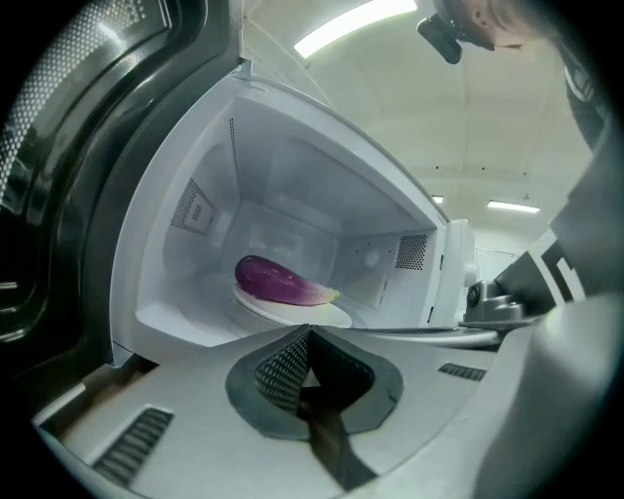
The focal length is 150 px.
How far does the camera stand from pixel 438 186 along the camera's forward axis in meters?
2.608

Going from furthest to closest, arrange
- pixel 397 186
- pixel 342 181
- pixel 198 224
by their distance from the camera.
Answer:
1. pixel 198 224
2. pixel 342 181
3. pixel 397 186

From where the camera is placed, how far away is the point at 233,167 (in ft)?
0.548

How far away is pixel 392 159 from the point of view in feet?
0.435

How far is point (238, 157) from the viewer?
0.154m

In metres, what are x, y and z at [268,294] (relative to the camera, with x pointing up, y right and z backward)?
(-0.050, -0.049, -0.155)

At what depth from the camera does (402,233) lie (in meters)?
0.228

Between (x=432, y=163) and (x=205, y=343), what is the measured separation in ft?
13.235

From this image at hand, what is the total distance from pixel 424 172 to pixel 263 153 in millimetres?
3987

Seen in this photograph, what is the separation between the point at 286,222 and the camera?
34.4 cm

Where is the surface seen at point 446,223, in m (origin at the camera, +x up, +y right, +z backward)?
(0.042, 0.215, -0.187)

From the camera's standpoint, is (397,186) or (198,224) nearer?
(397,186)

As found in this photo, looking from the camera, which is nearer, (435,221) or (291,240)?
(435,221)

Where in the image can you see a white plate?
[298, 315]

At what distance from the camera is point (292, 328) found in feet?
0.311

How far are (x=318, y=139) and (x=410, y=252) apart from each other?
0.202m

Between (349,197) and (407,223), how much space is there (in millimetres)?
97

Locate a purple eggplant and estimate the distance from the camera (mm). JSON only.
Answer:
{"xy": [277, 282], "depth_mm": 159}

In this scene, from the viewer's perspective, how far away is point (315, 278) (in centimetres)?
38.3
